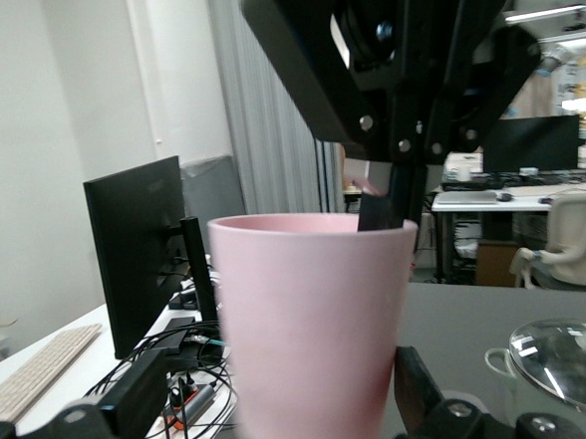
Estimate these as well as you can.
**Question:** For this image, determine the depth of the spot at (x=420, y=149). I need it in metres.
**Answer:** It's 0.151 metres away.

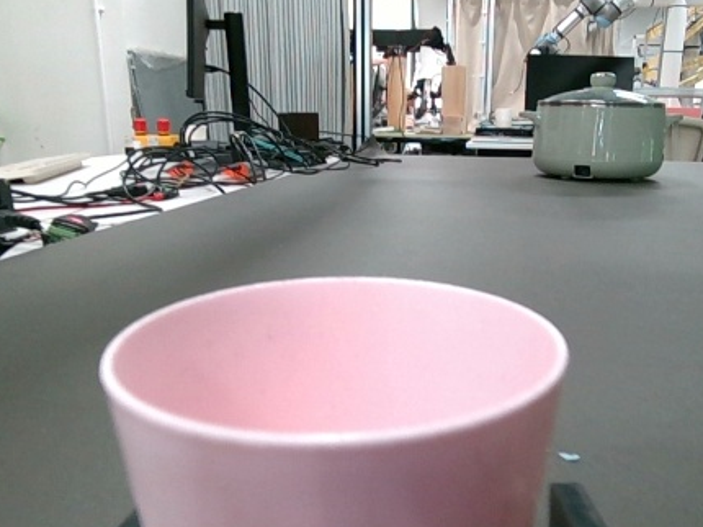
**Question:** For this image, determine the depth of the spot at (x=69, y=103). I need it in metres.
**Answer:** It's 2.653 metres away.

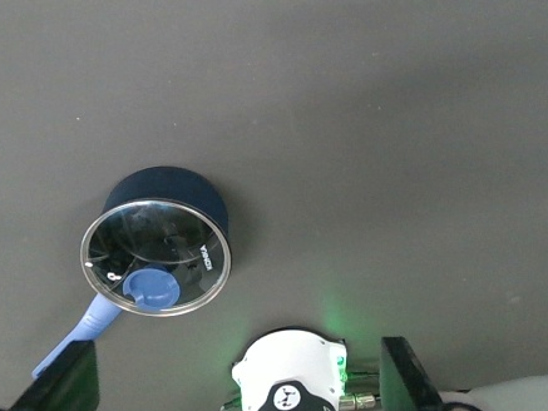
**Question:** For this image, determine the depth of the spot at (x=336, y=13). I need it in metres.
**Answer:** It's 0.505 metres away.

